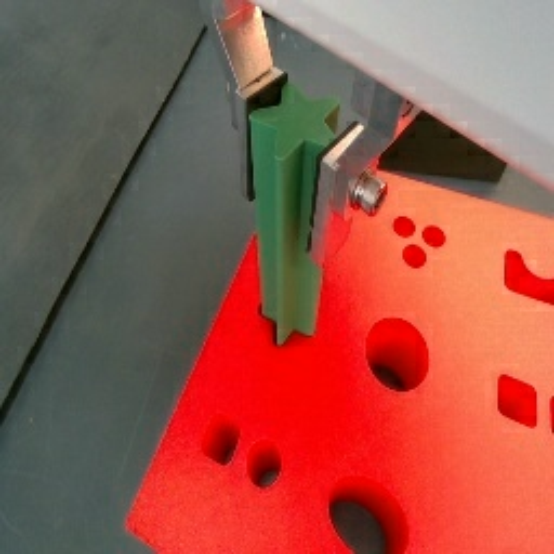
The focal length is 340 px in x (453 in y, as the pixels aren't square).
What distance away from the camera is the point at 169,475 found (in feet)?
0.566

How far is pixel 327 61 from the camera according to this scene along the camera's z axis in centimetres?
43.1

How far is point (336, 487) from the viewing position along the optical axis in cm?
16.9

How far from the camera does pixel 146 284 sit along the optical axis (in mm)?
296

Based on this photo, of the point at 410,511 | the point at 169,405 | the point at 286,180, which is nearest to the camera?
the point at 286,180

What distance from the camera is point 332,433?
17.1 centimetres

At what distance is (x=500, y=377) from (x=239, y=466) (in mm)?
141

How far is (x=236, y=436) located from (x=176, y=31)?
0.426 m

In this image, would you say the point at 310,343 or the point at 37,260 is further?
the point at 37,260

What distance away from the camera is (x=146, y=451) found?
0.760ft

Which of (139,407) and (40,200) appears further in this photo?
(40,200)

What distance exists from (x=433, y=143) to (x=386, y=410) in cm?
21.3

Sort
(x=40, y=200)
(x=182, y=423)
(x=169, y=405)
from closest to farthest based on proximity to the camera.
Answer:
(x=182, y=423), (x=169, y=405), (x=40, y=200)

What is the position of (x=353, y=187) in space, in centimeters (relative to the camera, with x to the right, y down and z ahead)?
(2.7, -2.3, 11.1)

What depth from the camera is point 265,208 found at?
144 millimetres

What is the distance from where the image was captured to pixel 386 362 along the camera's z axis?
22.8cm

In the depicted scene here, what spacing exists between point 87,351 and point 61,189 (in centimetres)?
12.0

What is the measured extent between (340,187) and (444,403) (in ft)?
0.373

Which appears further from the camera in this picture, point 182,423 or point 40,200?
point 40,200

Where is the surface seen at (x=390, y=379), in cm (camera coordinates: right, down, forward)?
(8.2, 5.1, 22.9)

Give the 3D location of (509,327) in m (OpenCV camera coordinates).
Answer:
(0.134, 0.020, 0.189)

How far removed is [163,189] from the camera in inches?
13.73

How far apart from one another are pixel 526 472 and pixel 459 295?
75mm
